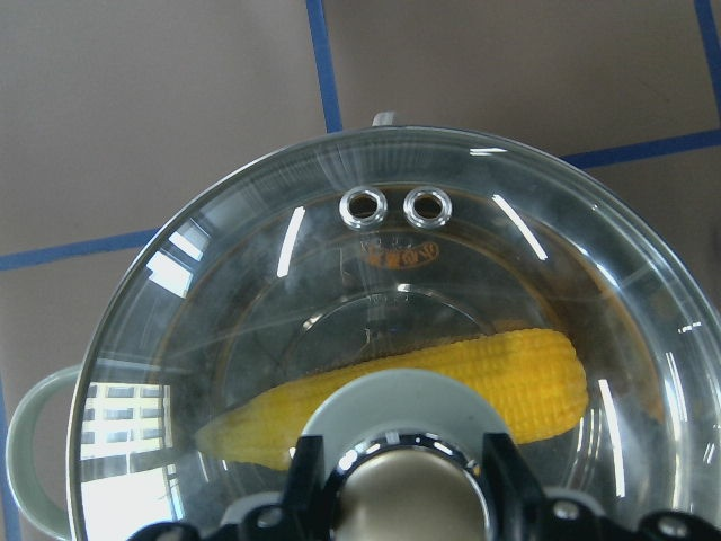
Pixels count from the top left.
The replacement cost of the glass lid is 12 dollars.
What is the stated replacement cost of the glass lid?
The stated replacement cost of the glass lid is 12 dollars.
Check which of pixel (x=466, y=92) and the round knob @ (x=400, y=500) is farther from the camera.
pixel (x=466, y=92)
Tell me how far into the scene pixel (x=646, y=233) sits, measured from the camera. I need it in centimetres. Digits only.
18.4
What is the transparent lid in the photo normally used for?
It is normally used to cover a cooking vessel while allowing the contents to be seen.
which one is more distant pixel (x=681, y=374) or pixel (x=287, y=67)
pixel (x=287, y=67)
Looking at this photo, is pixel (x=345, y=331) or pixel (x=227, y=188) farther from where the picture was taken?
pixel (x=345, y=331)
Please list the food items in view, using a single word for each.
Corn
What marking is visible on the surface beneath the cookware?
The surface is marked with blue lines that cross one another.
